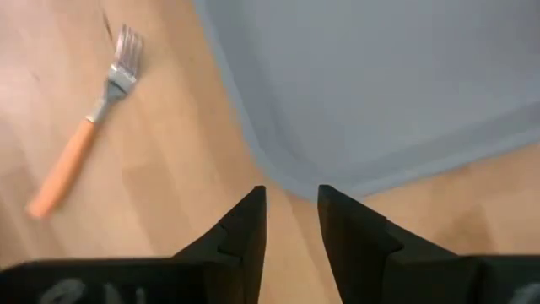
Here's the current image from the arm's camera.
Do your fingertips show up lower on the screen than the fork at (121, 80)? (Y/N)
Y

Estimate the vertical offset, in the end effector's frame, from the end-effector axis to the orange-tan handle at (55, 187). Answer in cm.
down 6.8 centimetres

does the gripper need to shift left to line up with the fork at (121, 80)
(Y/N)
Y

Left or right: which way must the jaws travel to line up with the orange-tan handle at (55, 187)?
left

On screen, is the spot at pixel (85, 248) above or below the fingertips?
below

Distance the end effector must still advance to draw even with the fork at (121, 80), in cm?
15.4 centimetres

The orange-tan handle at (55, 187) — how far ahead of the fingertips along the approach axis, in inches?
5.5 inches

